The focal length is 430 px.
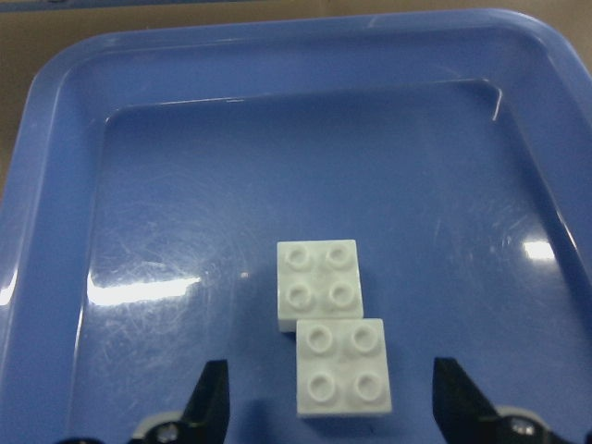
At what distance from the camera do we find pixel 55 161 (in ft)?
0.60

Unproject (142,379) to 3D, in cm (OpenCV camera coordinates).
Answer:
(-6.0, 6.2, 16.8)

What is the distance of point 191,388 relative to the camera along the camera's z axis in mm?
166

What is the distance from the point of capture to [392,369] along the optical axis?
0.17 m

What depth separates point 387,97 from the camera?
0.783ft

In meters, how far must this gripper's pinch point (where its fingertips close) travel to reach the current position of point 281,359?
0.02

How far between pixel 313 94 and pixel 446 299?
0.13 m

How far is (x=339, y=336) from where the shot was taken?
157 millimetres

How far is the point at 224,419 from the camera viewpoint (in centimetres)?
14.1

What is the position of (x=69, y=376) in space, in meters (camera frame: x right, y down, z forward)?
(-0.088, 0.060, 0.166)

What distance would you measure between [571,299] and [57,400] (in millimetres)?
209

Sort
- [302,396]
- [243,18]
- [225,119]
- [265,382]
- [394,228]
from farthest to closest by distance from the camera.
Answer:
[243,18] > [225,119] > [394,228] > [265,382] > [302,396]

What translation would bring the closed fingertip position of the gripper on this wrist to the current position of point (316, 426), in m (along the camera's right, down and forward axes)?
(-0.005, 0.019, 0.000)

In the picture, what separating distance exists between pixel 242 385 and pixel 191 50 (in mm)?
162

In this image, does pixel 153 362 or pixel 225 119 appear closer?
pixel 153 362

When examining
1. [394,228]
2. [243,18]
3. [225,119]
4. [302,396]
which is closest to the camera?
[302,396]

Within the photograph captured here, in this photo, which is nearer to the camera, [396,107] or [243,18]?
[396,107]

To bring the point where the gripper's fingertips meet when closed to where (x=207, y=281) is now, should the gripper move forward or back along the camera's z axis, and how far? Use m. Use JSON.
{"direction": "forward", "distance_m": 0.027}

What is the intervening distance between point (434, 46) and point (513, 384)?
169mm

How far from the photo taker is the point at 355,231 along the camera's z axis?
199mm

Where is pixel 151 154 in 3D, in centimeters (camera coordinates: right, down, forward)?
(-7.5, -3.5, 22.0)

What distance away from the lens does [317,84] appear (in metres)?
0.24

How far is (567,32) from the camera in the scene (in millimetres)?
266

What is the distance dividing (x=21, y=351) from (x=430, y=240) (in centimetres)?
16.7

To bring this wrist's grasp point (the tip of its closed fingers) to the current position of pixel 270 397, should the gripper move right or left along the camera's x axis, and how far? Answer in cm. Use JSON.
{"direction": "left", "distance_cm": 2.2}

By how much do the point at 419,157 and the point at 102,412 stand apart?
0.18m

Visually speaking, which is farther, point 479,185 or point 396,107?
point 396,107
